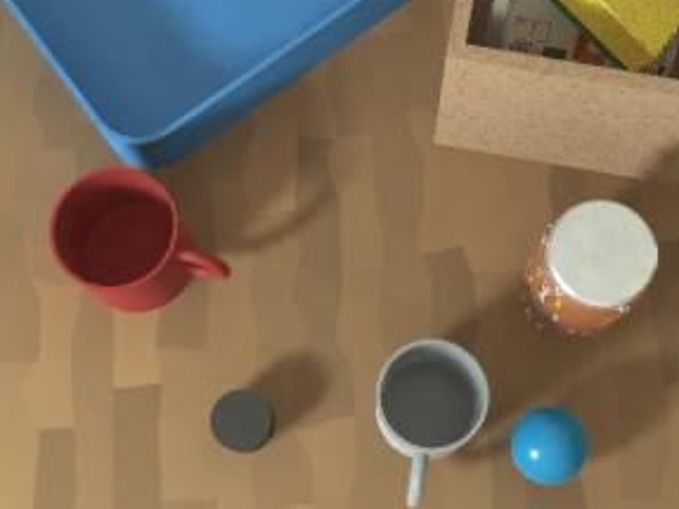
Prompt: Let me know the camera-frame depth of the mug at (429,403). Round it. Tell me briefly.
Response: Somewhere near 82 cm.

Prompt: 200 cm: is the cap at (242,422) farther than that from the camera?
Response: No

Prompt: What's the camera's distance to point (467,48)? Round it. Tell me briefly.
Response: 71 cm or so.

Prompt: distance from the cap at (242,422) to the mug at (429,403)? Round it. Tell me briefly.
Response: approx 14 cm

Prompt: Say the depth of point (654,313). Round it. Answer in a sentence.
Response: I'd estimate 83 cm.

